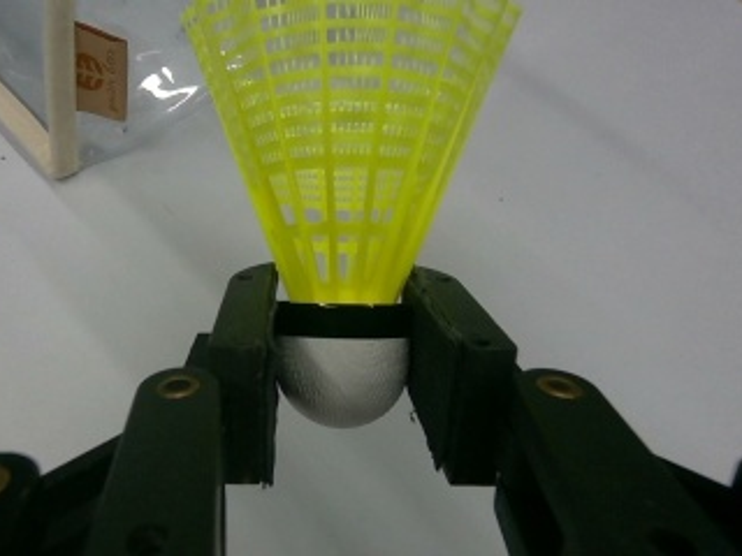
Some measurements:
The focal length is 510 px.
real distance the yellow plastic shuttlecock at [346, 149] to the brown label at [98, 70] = 127 mm
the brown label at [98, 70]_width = 17 mm
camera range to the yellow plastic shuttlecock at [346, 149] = 82 mm
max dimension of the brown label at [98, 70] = 29 mm
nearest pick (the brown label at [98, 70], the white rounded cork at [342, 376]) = The white rounded cork
